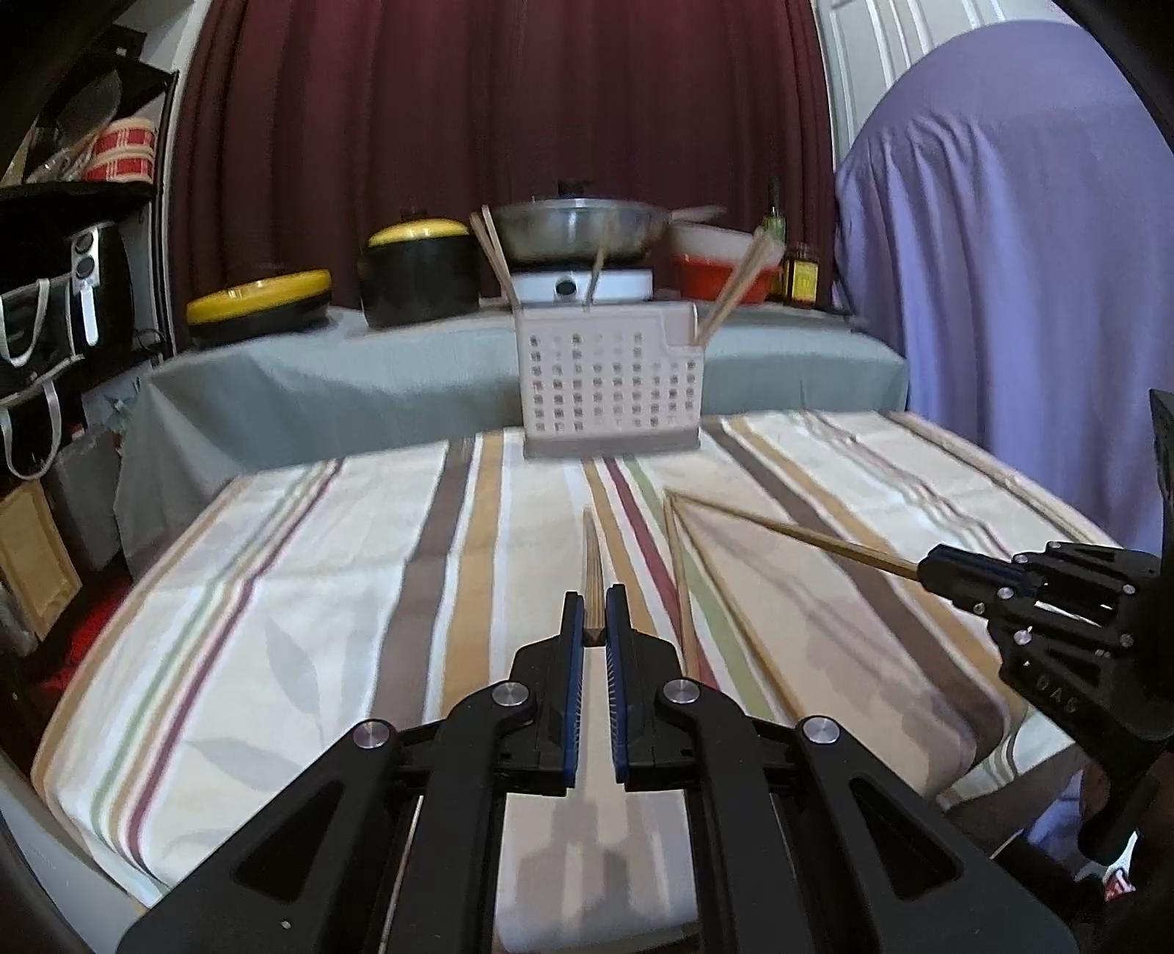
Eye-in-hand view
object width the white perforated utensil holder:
180 mm.
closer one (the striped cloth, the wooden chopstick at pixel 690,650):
The wooden chopstick.
